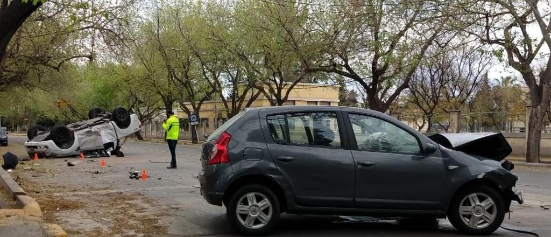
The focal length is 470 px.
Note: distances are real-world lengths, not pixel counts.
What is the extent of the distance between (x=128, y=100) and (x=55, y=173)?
4054cm

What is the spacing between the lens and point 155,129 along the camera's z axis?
64.2 metres

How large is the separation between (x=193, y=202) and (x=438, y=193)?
13.6ft

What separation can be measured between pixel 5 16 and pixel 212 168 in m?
4.23

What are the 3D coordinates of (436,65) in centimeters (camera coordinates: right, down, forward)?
(1350, -441, 3941)

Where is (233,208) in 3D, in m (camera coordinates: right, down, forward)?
(-0.51, 1.08, 5.63)

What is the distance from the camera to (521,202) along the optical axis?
20.2 ft

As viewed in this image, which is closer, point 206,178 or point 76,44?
point 206,178

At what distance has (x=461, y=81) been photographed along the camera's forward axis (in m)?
41.3

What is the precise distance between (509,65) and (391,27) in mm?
5215

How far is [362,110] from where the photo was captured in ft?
20.0

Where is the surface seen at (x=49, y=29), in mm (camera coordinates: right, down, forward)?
(-9334, -3652, 19344)

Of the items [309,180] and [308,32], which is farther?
[308,32]

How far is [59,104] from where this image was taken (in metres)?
42.4

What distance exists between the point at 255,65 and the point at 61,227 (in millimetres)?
22991

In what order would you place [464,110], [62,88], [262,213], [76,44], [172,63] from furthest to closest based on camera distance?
[464,110]
[172,63]
[62,88]
[76,44]
[262,213]

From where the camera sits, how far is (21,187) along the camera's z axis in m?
9.41

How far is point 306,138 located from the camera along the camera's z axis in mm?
5887

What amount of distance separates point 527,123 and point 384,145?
2255 cm

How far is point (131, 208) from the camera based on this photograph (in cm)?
735

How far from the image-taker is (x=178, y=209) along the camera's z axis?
24.3ft

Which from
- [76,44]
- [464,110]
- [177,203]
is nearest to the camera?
[177,203]

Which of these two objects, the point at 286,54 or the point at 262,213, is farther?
the point at 286,54
